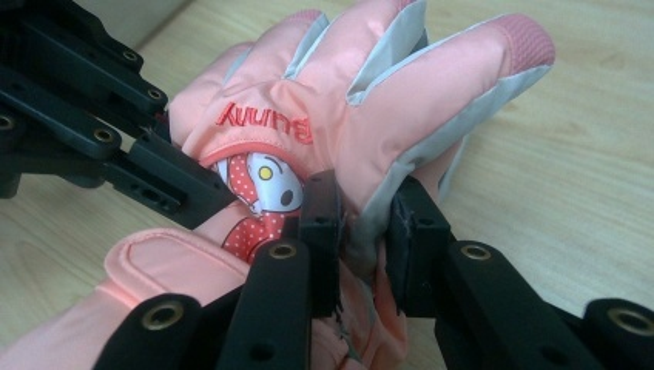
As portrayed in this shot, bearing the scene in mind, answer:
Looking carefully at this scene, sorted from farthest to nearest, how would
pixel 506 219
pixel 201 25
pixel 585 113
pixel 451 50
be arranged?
pixel 201 25 > pixel 585 113 > pixel 506 219 > pixel 451 50

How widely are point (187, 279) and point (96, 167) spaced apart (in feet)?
0.130

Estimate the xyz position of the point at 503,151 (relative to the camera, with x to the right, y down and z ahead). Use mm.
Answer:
(97, -18, 183)

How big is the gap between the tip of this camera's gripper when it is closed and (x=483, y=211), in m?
0.091

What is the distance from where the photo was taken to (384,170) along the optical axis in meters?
0.087

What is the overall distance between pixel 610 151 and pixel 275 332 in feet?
0.673

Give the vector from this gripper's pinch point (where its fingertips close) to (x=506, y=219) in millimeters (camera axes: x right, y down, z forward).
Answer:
(81, 11, 53)

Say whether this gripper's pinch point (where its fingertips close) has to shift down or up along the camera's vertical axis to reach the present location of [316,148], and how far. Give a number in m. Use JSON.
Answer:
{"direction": "up", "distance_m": 0.017}

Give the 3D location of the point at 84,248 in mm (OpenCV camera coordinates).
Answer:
(-139, 37, 191)

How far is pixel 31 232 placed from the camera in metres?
0.201

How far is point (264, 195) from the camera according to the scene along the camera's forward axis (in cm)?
9.5

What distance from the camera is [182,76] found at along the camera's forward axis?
24.8 centimetres

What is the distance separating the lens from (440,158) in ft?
0.326

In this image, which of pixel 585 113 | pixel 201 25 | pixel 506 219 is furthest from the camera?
pixel 201 25

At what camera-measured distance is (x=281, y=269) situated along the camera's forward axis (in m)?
0.064

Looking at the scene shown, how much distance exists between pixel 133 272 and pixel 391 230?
63mm

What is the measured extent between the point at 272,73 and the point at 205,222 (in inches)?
1.92

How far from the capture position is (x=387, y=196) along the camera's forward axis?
8.9cm

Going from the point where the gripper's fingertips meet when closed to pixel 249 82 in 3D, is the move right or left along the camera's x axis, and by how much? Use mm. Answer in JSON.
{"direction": "left", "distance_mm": 32}

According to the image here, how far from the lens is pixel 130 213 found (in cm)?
19.8

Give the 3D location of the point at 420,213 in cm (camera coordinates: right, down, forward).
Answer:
(2.2, 0.7, 7.8)

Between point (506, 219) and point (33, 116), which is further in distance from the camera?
point (506, 219)

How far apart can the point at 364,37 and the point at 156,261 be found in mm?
82

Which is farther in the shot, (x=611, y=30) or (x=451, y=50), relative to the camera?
(x=611, y=30)

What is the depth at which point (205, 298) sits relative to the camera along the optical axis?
0.075 m

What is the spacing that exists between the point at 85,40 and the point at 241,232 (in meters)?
0.087

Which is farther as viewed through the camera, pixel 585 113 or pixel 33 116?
pixel 585 113
